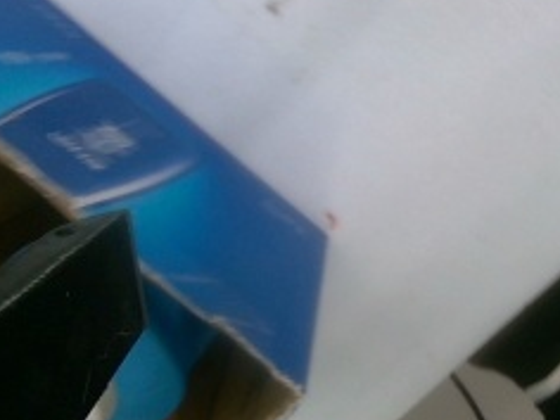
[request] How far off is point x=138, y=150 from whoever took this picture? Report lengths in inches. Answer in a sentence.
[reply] The z-distance from the camera to point x=138, y=150 is 9.7 inches.
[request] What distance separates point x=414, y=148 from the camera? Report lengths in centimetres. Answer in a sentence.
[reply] Point x=414, y=148 has a depth from the camera of 31.5 centimetres.
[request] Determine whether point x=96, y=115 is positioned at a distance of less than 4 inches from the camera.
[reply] no
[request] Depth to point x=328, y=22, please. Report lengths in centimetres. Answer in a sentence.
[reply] Point x=328, y=22 sits 29.8 centimetres from the camera.
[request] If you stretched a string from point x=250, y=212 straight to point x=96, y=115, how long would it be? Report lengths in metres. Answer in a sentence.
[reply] Point x=96, y=115 lies at a distance from point x=250, y=212 of about 0.088 metres.
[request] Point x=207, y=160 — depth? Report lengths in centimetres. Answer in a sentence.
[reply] Looking through the camera, point x=207, y=160 is about 29.6 centimetres away.
